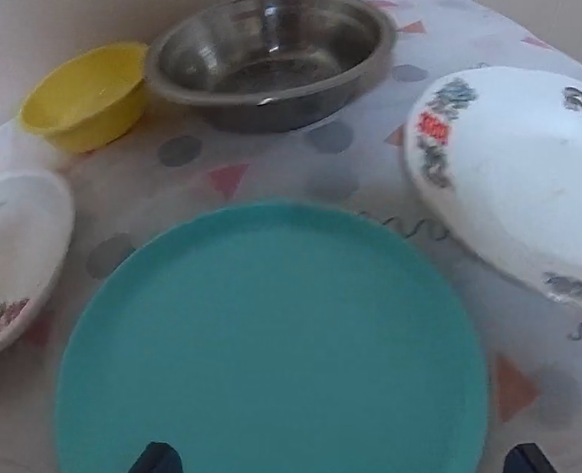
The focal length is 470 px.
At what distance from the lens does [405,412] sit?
19.5 centimetres

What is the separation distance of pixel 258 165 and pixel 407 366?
177 millimetres

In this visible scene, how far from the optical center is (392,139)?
32.7 cm

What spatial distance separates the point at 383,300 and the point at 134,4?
1.316ft

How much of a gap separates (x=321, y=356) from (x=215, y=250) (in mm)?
89

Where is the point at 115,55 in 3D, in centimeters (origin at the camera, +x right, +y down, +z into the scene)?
(-16.4, -17.2, 40.2)

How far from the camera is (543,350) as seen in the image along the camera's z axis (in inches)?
8.34

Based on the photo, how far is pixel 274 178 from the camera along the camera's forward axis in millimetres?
315

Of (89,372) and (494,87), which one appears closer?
(89,372)

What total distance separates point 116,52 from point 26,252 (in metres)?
0.207

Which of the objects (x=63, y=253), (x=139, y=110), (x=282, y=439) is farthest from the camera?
(x=139, y=110)

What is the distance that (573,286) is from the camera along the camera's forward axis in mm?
201

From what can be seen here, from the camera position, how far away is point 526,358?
0.691 ft

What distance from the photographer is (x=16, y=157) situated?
0.395 metres

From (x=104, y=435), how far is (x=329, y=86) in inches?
9.32

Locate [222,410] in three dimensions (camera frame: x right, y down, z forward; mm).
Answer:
(-33, 79, 209)

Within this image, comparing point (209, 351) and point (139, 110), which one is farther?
point (139, 110)

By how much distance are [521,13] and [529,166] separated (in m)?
0.486

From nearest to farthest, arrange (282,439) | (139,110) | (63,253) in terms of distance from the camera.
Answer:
(282,439) < (63,253) < (139,110)

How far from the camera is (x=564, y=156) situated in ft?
0.947

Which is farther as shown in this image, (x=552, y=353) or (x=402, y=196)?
(x=402, y=196)

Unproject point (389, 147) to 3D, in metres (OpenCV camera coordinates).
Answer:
(0.066, -0.063, 0.322)

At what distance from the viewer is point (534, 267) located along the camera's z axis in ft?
0.720
